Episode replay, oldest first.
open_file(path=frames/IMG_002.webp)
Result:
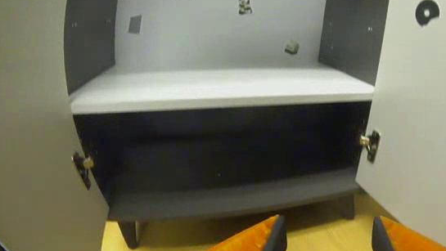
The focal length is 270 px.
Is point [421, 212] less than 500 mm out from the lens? yep
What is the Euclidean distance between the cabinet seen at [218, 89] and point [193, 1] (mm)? roughly 287 mm
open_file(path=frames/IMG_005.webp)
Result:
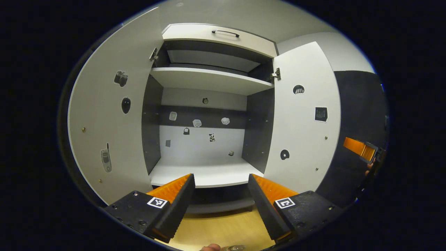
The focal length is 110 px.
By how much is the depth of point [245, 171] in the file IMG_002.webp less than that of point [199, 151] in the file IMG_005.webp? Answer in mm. 148 mm
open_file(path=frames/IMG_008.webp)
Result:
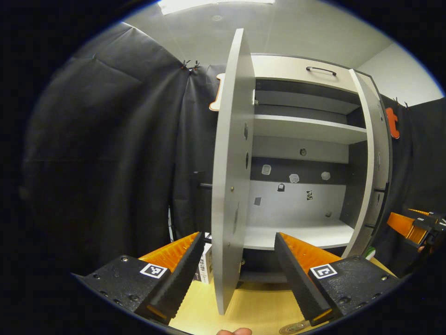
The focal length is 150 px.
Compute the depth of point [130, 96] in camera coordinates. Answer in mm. roughly 425 mm
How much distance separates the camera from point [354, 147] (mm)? roughly 480 mm
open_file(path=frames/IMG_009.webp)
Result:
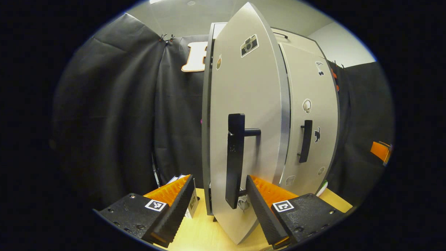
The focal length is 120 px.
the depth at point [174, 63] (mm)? roughly 649 mm
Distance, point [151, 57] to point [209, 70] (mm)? roughly 543 mm
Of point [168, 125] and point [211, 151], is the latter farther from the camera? nope
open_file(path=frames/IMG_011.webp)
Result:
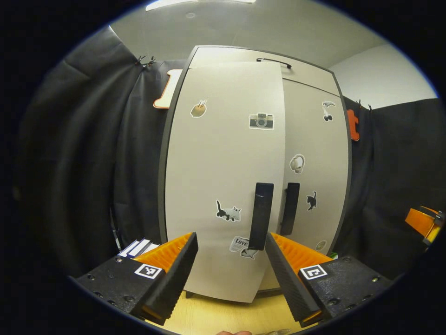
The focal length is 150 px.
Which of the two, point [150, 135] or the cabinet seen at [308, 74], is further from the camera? point [150, 135]
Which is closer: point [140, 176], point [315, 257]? point [315, 257]
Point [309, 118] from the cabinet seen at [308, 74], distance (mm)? roughly 211 mm
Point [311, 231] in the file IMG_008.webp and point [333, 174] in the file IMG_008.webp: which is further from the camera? point [333, 174] in the file IMG_008.webp
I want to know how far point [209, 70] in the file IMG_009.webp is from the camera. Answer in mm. roughly 314 mm
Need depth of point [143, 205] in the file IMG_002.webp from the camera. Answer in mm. roughly 389 mm
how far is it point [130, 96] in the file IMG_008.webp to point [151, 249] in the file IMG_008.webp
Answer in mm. roughly 774 mm
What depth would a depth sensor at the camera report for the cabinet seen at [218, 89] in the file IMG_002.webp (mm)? roughly 371 mm
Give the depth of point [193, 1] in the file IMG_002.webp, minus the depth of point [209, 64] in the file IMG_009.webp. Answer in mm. 198 mm
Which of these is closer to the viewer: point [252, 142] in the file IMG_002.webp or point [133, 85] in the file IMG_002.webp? point [133, 85] in the file IMG_002.webp
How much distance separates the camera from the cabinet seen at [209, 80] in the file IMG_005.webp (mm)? roughly 407 mm
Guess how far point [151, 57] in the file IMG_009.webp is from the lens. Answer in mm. roughly 512 mm
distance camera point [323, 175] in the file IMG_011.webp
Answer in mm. roughly 301 mm
